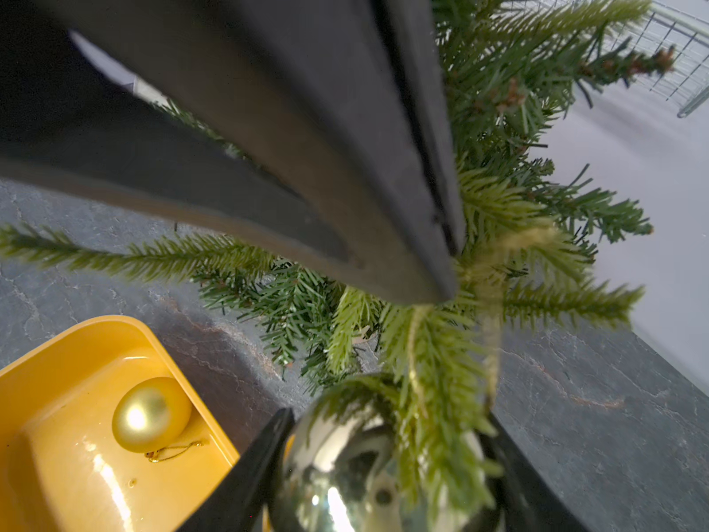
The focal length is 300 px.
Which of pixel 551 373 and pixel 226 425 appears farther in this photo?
pixel 551 373

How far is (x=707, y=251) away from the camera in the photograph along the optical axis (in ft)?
0.972

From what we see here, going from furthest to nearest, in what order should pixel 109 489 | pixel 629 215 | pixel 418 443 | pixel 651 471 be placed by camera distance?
pixel 651 471, pixel 109 489, pixel 629 215, pixel 418 443

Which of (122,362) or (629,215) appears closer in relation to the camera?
(629,215)

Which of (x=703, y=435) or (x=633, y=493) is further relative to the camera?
(x=703, y=435)

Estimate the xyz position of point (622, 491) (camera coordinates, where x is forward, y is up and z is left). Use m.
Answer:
(0.303, -0.226, -0.288)

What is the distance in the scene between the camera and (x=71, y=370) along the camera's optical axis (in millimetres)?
312

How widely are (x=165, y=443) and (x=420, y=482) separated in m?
0.303

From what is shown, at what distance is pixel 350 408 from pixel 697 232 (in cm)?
44.1

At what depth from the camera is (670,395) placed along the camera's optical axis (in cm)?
35.5

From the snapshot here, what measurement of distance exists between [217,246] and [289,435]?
4.54 inches

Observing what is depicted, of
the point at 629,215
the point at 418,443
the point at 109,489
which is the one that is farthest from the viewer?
the point at 109,489

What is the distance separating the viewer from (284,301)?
171 mm

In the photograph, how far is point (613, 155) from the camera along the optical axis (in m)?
0.326

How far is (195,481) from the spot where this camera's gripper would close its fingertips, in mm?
284

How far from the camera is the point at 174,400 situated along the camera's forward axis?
0.286m

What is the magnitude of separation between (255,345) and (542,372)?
0.354 m

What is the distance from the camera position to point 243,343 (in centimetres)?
35.9

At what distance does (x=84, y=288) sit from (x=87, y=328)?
0.374 ft

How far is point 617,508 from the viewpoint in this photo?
0.295m

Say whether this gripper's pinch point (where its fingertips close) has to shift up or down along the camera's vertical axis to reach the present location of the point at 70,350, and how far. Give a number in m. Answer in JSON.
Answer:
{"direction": "down", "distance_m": 0.024}

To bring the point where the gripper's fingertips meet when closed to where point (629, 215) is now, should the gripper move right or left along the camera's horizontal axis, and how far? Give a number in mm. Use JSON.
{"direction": "right", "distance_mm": 106}

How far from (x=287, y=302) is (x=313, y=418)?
3.76 inches

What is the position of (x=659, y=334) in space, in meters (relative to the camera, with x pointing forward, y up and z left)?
(0.367, -0.086, -0.408)

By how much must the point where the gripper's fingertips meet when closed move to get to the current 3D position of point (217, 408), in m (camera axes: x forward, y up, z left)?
(0.229, -0.089, 0.149)

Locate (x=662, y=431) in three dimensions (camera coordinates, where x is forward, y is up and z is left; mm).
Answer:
(333, -186, -371)

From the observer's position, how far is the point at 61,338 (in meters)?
0.288
